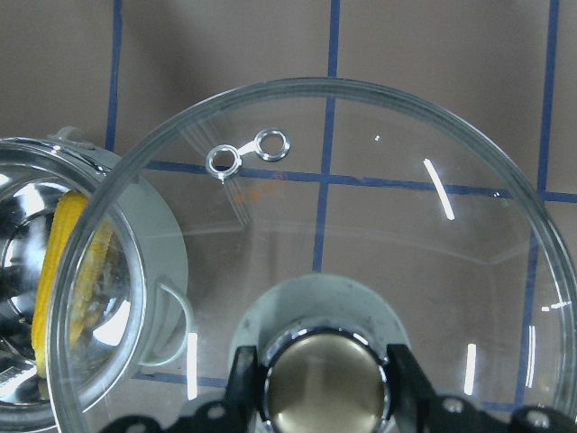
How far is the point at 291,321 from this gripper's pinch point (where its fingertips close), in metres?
0.027

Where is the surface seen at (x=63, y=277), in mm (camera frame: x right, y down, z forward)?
(-106, 29, 192)

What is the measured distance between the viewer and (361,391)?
0.131 m

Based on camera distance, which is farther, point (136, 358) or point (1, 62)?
point (1, 62)

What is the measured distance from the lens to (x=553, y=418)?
0.329ft

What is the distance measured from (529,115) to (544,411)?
43.2 centimetres

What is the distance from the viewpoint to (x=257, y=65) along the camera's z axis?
46.1 centimetres

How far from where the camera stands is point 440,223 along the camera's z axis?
18.08 inches

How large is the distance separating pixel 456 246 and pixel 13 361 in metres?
0.471

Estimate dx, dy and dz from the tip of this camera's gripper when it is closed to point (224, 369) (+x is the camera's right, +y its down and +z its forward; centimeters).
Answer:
(-8.2, 9.8, 26.2)

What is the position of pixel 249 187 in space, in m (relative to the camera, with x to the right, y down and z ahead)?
(-0.049, -0.029, 0.462)

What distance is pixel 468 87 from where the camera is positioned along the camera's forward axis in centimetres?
45.5

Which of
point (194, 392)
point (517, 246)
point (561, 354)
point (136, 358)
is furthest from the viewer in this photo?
point (517, 246)

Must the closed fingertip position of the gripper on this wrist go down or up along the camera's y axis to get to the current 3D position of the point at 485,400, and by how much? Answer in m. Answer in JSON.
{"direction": "down", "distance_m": 0.122}

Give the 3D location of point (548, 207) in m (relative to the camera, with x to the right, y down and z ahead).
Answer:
(0.280, -0.006, 0.458)

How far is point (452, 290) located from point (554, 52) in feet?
0.930

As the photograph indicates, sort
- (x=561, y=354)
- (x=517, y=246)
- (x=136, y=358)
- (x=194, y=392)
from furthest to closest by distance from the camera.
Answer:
(x=517, y=246) > (x=194, y=392) > (x=136, y=358) > (x=561, y=354)

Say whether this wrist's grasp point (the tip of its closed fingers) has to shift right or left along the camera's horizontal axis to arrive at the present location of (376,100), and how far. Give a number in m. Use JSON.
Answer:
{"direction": "right", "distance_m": 0.029}

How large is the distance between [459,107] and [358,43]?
13.1cm

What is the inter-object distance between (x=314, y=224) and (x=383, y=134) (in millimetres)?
123

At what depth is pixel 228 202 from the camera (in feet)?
1.511

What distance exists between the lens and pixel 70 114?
1.535ft

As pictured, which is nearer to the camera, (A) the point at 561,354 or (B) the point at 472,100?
(A) the point at 561,354

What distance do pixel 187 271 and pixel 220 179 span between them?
0.347 feet

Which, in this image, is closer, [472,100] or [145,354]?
[145,354]

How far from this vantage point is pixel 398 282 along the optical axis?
0.462 meters

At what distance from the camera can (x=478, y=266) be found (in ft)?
1.498
